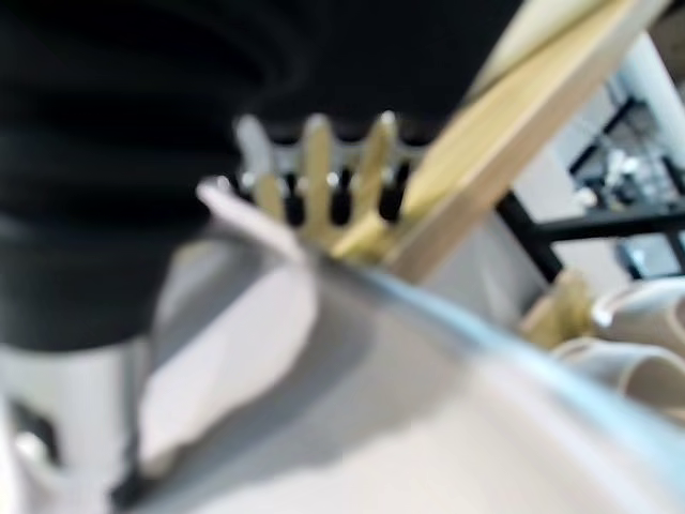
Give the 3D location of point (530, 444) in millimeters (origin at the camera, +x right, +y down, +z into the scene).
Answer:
(52, 44, 86)

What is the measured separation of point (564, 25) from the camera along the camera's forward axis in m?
0.21

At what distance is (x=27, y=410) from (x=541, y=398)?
12.5cm

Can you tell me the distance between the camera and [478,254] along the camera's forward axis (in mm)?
413

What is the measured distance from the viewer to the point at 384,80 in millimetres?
77

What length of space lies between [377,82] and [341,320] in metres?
0.07

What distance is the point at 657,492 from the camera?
72 mm

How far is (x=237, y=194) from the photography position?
14.2 centimetres

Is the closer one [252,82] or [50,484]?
[252,82]

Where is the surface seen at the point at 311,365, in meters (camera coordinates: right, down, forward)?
(-0.005, 0.034, 0.124)

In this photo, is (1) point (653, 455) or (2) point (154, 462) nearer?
(1) point (653, 455)

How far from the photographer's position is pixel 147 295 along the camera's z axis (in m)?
0.07

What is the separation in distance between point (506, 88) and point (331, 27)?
210mm

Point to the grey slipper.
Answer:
[374,407]

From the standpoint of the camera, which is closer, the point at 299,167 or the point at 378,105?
the point at 378,105

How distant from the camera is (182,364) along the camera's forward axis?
151 mm

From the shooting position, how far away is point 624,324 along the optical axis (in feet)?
1.17

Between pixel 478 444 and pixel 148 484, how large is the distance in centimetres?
11.2
